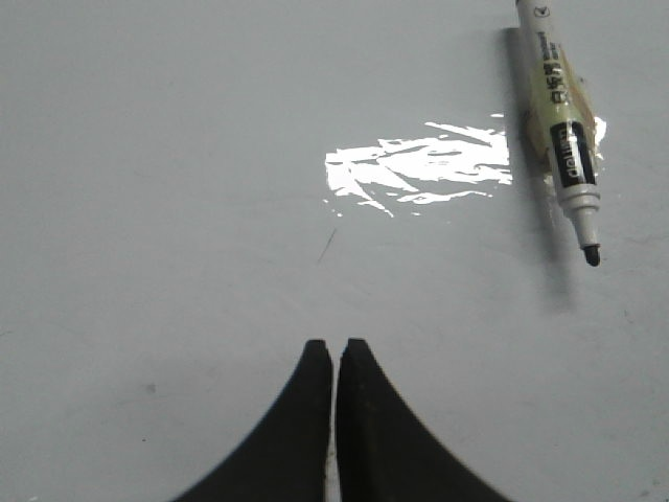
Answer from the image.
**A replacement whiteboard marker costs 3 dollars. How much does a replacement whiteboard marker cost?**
3 dollars

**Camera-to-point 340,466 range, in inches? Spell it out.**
Four inches

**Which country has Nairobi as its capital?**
Kenya

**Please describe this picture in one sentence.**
A white and black marker lies at the upper right of a pale, smooth surface with a bright reflection, while the dark tips of a gripper show at the bottom.

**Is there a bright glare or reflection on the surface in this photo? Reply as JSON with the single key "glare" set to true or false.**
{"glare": true}

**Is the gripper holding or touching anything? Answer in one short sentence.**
The gripper isn't holding anything.

